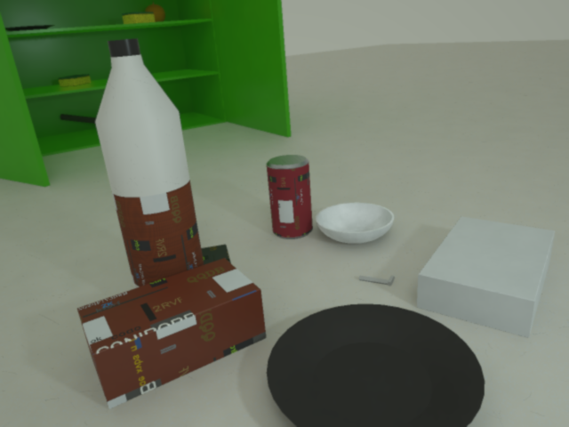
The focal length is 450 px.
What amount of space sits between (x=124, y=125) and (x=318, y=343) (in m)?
0.295

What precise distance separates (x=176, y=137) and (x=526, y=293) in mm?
396

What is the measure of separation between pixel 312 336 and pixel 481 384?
0.534 ft

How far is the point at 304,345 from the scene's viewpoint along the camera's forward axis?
45.3 cm

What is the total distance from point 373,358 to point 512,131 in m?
1.031

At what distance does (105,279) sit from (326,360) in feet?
1.174

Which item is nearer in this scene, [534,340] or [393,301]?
[534,340]

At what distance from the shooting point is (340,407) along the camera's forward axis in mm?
387

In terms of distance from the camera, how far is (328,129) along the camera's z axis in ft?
4.730

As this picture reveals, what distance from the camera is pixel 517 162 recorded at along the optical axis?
3.225 ft

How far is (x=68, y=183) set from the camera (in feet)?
3.607

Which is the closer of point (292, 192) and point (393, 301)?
point (393, 301)

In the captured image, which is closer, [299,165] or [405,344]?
[405,344]

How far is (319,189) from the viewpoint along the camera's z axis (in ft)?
3.009

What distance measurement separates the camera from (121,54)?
45.3 centimetres

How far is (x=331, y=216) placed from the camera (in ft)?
2.423

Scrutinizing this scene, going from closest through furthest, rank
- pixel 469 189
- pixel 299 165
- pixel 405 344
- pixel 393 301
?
pixel 405 344 < pixel 393 301 < pixel 299 165 < pixel 469 189

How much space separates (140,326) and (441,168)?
2.516 ft

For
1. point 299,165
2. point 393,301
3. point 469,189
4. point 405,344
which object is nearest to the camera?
point 405,344

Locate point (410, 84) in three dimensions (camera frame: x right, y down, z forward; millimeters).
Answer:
(631, -644, 2254)

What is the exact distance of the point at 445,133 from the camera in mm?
1269

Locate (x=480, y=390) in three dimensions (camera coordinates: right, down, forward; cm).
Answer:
(16.1, 14.5, 36.8)

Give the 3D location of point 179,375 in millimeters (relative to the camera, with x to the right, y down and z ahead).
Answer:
(-103, 159, 441)
